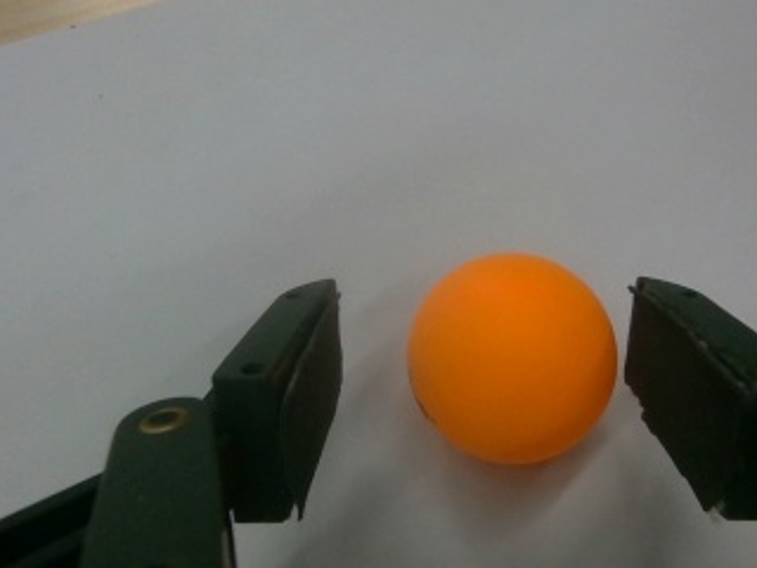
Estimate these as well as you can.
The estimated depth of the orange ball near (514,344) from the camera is 8.5 centimetres.
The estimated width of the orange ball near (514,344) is 3.6 centimetres.
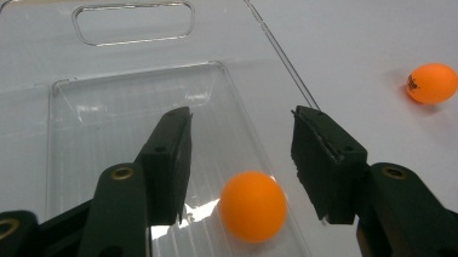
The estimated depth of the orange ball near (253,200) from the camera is 14.8 centimetres.
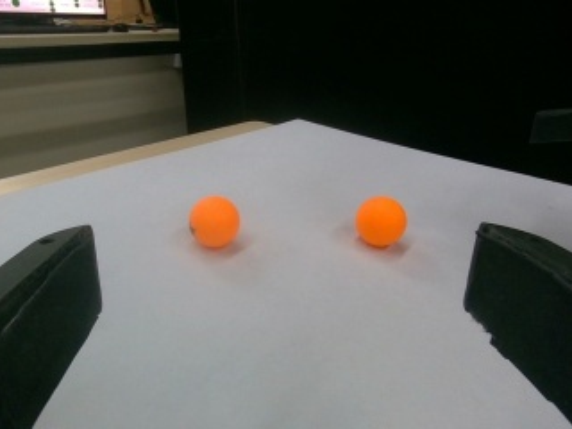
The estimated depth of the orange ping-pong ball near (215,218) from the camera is 29.2 centimetres.
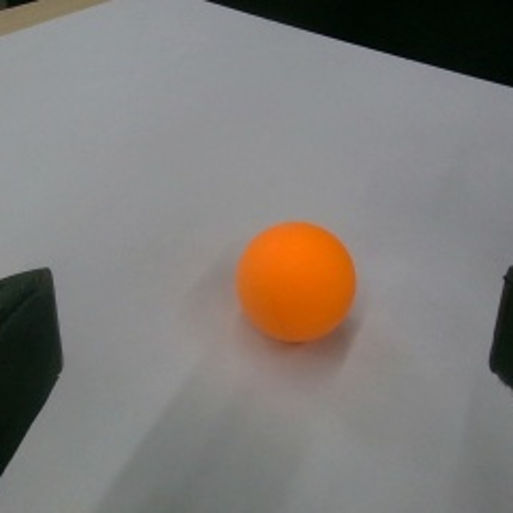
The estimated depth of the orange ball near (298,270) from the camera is 14.1 centimetres.
